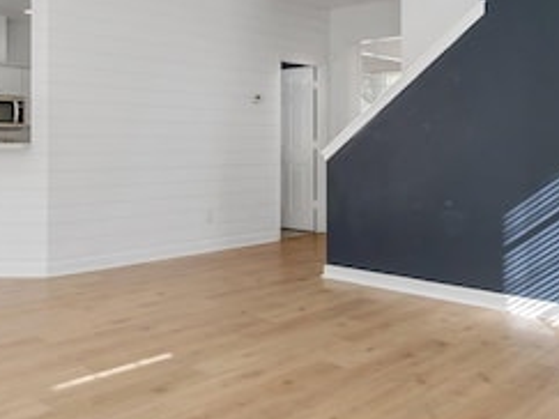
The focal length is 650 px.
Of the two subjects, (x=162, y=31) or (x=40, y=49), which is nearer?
(x=40, y=49)

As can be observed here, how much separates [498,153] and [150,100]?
314cm

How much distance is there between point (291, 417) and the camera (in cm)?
285

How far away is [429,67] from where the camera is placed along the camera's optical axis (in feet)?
16.1

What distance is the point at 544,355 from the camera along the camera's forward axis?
3764 millimetres

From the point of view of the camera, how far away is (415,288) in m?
5.11

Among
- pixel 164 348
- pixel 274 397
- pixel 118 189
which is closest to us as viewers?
pixel 274 397

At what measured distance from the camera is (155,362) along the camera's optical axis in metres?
3.43

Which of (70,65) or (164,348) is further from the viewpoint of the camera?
(70,65)

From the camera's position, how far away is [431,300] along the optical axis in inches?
194

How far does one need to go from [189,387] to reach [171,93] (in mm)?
3727

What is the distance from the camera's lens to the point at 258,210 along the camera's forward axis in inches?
289

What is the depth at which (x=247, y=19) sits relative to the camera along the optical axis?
6927 millimetres

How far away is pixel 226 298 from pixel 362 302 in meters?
0.97

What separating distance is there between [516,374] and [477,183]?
1.63 metres

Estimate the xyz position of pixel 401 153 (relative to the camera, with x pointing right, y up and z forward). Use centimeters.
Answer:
(92, 46, 511)

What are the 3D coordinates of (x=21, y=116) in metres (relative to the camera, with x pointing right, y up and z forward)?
(-3.28, 1.19, 7.87)

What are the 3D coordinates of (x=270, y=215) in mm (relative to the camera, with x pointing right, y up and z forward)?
(-134, -38, 7499)

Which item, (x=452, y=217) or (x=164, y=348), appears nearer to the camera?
(x=164, y=348)

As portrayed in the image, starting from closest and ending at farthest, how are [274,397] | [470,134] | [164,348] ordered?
[274,397]
[164,348]
[470,134]

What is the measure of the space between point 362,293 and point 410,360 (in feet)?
4.82

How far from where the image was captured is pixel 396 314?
4509 mm

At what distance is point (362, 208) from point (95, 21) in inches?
111
